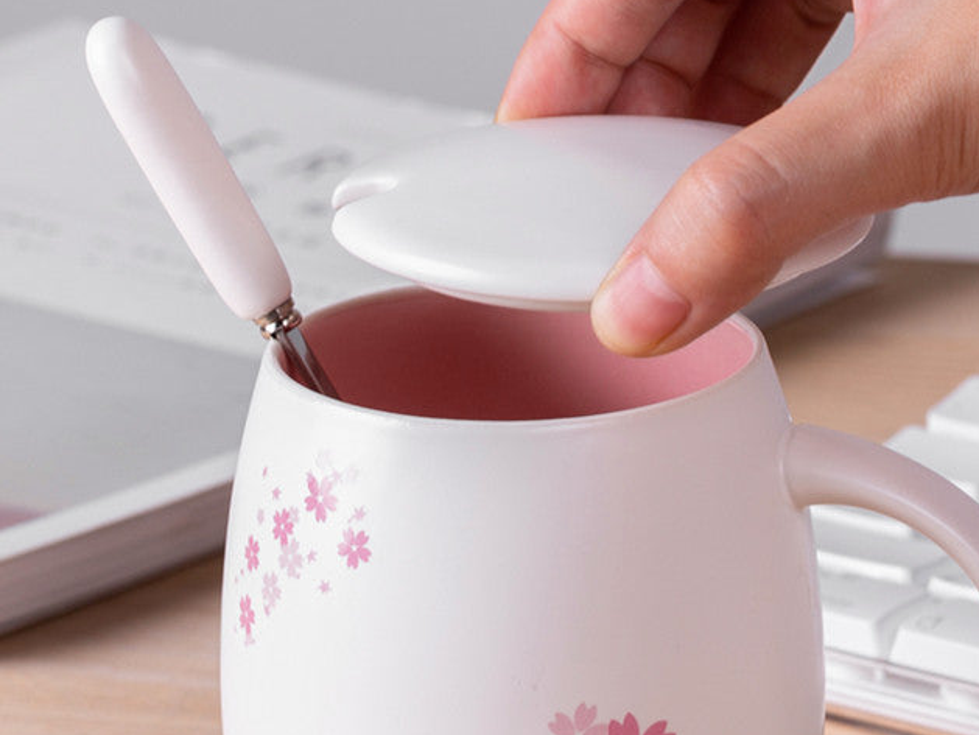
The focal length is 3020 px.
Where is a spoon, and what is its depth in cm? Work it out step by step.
Position in the image: (196, 187)
Endpoints: (100, 22), (327, 396)
Span in the image = √((327 - 100)² + (396 - 22)²) = 437 px
Real span ≈ 6.9 cm
Depth = focal length × real span / span in the image = 3020 × 6.9 / 437 = 47.7 cm
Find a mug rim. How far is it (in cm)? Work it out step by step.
Position in the image: (562, 421)
Endpoints: (259, 379), (740, 379)
Span in the image = 740 - 259 = 481 px
Real span ≈ 7.7 cm
Depth = focal length × real span / span in the image = 3020 × 7.7 / 481 = 48.3 cm
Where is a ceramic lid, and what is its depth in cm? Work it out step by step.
Position in the image: (528, 206)
Endpoints: (332, 225), (869, 220)
Span in the image = √((869 - 332)² + (225 - 220)²) = 537 px
Real span ≈ 8.3 cm
Depth = focal length × real span / span in the image = 3020 × 8.3 / 537 = 46.7 cm
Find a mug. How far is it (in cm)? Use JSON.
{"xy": [557, 676], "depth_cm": 46.1}
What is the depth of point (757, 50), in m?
0.687
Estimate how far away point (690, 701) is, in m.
0.469
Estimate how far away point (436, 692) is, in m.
0.461
